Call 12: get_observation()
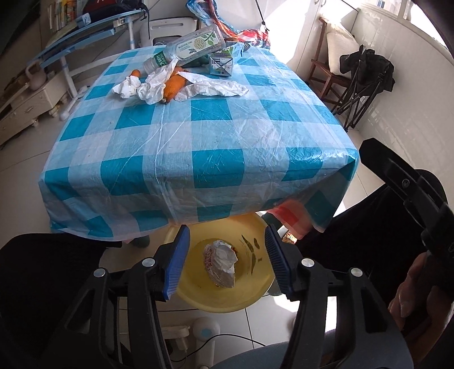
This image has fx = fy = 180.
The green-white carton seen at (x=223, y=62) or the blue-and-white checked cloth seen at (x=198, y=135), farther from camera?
green-white carton
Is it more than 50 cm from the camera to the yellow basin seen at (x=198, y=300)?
No.
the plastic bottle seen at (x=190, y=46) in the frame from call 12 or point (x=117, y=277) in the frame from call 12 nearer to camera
point (x=117, y=277) in the frame from call 12
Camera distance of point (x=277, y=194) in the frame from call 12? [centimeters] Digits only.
25.9
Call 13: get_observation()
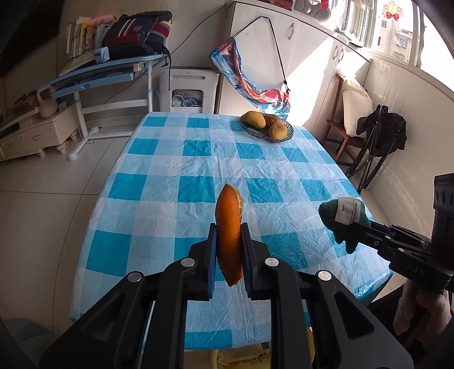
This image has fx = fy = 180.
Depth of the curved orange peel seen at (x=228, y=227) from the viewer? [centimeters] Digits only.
11.0
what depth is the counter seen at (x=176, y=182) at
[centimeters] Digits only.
26.6
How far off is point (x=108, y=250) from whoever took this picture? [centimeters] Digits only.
16.4
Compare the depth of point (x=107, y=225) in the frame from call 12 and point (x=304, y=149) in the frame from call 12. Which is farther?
point (x=107, y=225) in the frame from call 12
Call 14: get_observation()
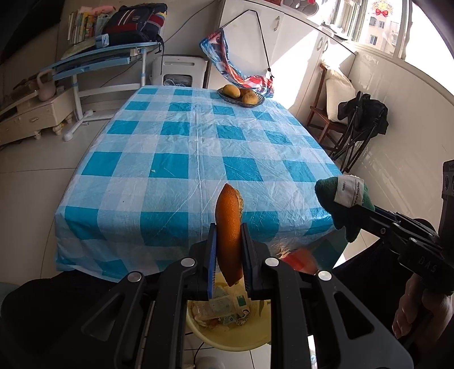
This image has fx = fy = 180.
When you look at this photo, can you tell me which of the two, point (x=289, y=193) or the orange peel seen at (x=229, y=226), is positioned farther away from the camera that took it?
point (x=289, y=193)
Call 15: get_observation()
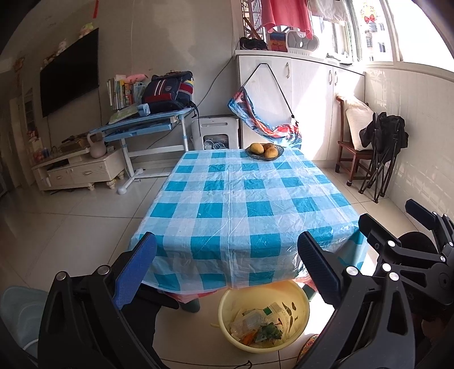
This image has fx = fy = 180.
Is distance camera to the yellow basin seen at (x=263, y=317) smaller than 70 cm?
Yes.
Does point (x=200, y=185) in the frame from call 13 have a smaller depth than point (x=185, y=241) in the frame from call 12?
No.
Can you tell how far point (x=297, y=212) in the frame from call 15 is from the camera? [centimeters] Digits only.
35.3
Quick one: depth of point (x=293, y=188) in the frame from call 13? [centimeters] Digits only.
29.5
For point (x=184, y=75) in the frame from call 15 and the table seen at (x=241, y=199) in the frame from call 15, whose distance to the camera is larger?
point (x=184, y=75) in the frame from call 15
